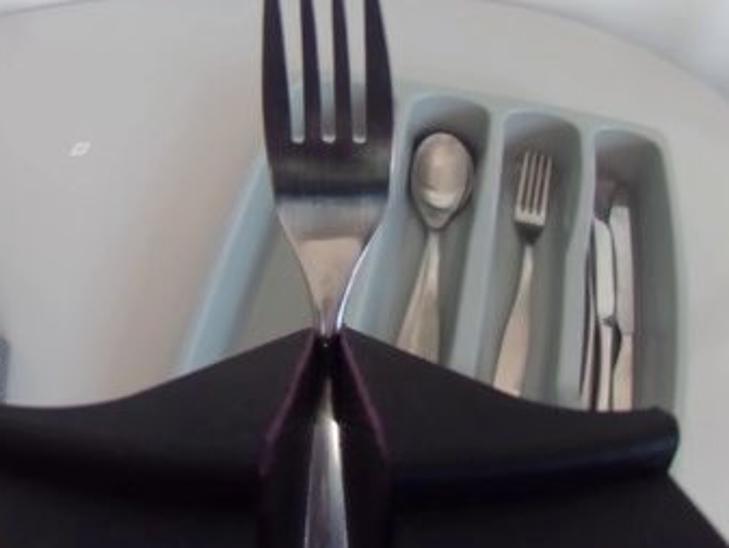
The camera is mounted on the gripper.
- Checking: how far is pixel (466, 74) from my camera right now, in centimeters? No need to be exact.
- 41 cm.
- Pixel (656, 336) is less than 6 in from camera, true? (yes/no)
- No.
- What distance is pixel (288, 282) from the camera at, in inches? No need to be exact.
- 13 in.
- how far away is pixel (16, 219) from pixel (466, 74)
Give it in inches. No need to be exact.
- 17 in.
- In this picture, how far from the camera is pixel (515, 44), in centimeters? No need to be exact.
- 43 cm.
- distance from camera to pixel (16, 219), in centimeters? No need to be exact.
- 36 cm.
